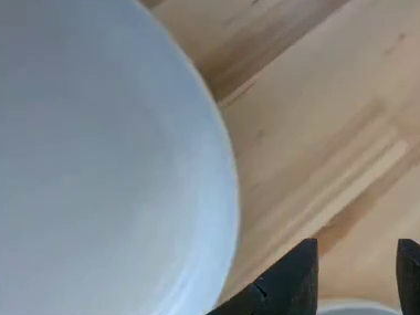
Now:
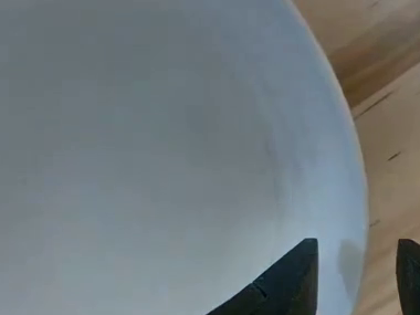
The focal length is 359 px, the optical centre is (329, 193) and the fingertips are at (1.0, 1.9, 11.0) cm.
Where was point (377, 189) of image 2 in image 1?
[247, 162]
